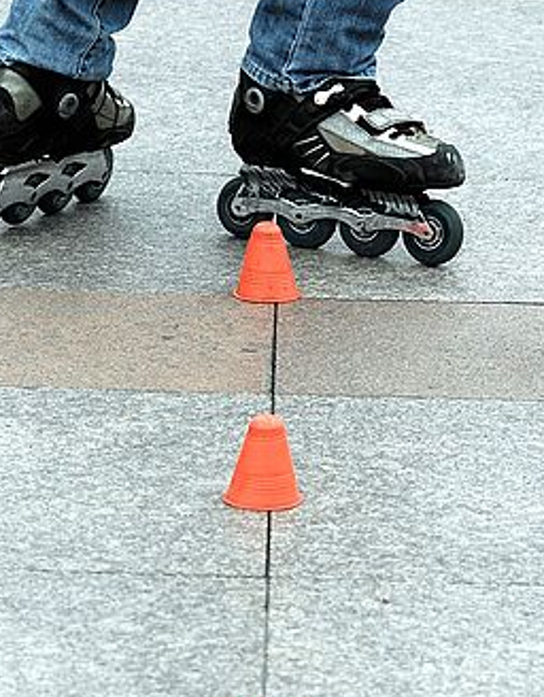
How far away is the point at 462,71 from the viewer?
6.54 metres

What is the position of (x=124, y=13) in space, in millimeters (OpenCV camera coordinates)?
(-302, -684, 5311)

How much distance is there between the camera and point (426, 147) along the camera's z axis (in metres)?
5.15

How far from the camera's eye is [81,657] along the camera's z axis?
3629mm

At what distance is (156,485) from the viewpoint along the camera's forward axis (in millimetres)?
4202

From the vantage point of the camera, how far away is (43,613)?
3763 mm

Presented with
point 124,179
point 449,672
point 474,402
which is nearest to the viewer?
point 449,672

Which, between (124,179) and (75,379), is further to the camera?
(124,179)

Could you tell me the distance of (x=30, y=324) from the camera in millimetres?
4882

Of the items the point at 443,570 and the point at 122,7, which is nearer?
the point at 443,570

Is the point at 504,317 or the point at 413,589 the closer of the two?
the point at 413,589

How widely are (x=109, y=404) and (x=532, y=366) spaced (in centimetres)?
79

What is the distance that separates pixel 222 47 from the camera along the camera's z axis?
671cm

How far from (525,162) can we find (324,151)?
81 centimetres

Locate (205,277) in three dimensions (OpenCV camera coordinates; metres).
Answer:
(-0.13, -0.14, 5.16)

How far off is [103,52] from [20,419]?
45.3 inches

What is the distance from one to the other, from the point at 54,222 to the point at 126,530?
4.99ft

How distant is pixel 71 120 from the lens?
17.4 feet

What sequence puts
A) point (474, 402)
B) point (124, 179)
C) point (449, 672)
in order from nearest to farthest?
point (449, 672) < point (474, 402) < point (124, 179)

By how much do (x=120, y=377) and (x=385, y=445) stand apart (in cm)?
55

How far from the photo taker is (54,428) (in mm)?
4417

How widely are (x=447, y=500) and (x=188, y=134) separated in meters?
2.04

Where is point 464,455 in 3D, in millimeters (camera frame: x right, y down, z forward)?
(322, 180, 4351)
